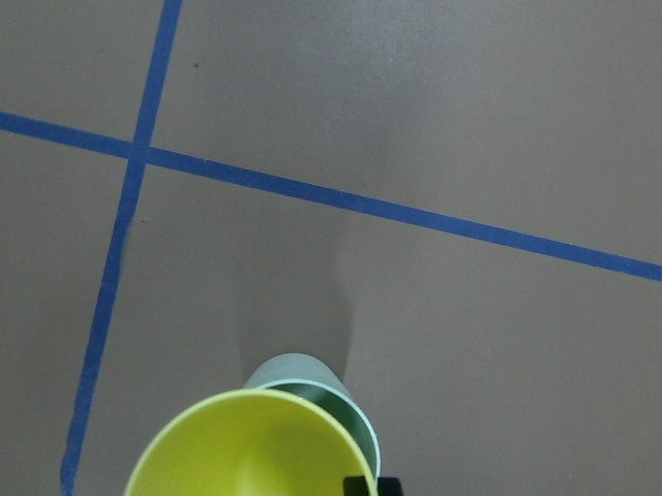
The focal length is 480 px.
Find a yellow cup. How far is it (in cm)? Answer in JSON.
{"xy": [244, 441], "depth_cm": 19.9}
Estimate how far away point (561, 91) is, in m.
0.296
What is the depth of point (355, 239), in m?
0.290
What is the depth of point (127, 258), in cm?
28.0
